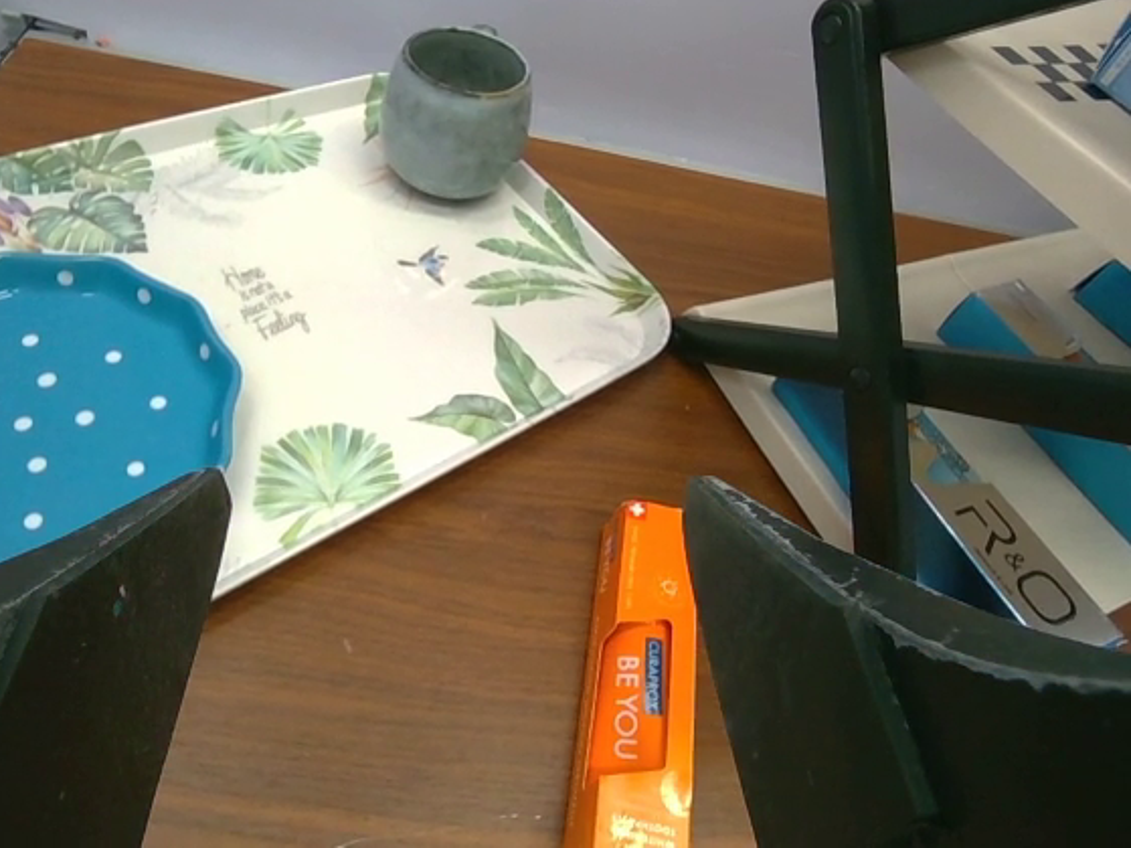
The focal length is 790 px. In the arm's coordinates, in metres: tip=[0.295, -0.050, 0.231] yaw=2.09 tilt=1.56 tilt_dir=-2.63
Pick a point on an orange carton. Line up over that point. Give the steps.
Orange carton: at (634, 757)
Where the gripper would land: (369, 786)
Offset right in the picture ≈ 0.102 m
Offset up in the picture ≈ 0.009 m
Picture right, in the arm's axes = (cos(yaw), sin(yaw)) = (cos(2.09), sin(2.09)) = (-0.496, 0.868)
Picture up, in the arm's axes = (-sin(yaw), cos(yaw)) = (-0.868, -0.496)
Move = offset right × picture right + offset up × picture up = 0.102 × (-0.496, 0.868) + 0.009 × (-0.868, -0.496) = (-0.058, 0.084) m
New position = tip + move = (0.295, -0.050) + (-0.058, 0.084) = (0.237, 0.034) m
Length of the move = √((-0.058)² + 0.084²) = 0.102 m
Lined up already (within 0.02 m)? 0.102 ≥ 0.02, so no
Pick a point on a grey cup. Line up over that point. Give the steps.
Grey cup: at (458, 94)
Where the gripper would land: (369, 786)
Offset right in the picture ≈ 0.011 m
Offset up in the picture ≈ 0.342 m
Picture right, in the arm's axes = (cos(yaw), sin(yaw)) = (cos(2.09), sin(2.09)) = (-0.496, 0.868)
Picture up, in the arm's axes = (-sin(yaw), cos(yaw)) = (-0.868, -0.496)
Move = offset right × picture right + offset up × picture up = 0.011 × (-0.496, 0.868) + 0.342 × (-0.868, -0.496) = (-0.302, -0.160) m
New position = tip + move = (0.295, -0.050) + (-0.302, -0.160) = (-0.007, -0.210) m
Length of the move = √((-0.302)² + (-0.160)²) = 0.342 m
Lined up already (within 0.02 m)? 0.342 ≥ 0.02, so no
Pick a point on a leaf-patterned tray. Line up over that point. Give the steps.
Leaf-patterned tray: at (405, 330)
Where the gripper would land: (369, 786)
Offset right in the picture ≈ -0.003 m
Offset up in the picture ≈ 0.233 m
Picture right, in the arm's axes = (cos(yaw), sin(yaw)) = (cos(2.09), sin(2.09)) = (-0.496, 0.868)
Picture up, in the arm's axes = (-sin(yaw), cos(yaw)) = (-0.868, -0.496)
Move = offset right × picture right + offset up × picture up = -0.003 × (-0.496, 0.868) + 0.233 × (-0.868, -0.496) = (-0.201, -0.118) m
New position = tip + move = (0.295, -0.050) + (-0.201, -0.118) = (0.094, -0.168) m
Length of the move = √((-0.201)² + (-0.118)²) = 0.233 m
Lined up already (within 0.02 m)? 0.233 ≥ 0.02, so no
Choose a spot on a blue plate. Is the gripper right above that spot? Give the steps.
Blue plate: at (23, 393)
Where the gripper would land: (369, 786)
Offset right in the picture ≈ -0.178 m
Offset up in the picture ≈ 0.154 m
Picture right, in the arm's axes = (cos(yaw), sin(yaw)) = (cos(2.09), sin(2.09)) = (-0.496, 0.868)
Picture up, in the arm's axes = (-sin(yaw), cos(yaw)) = (-0.868, -0.496)
Move = offset right × picture right + offset up × picture up = -0.178 × (-0.496, 0.868) + 0.154 × (-0.868, -0.496) = (-0.045, -0.231) m
New position = tip + move = (0.295, -0.050) + (-0.045, -0.231) = (0.250, -0.281) m
Length of the move = √((-0.045)² + (-0.231)²) = 0.235 m
Lined up (within 0.02 m)? 0.235 ≥ 0.02, so no
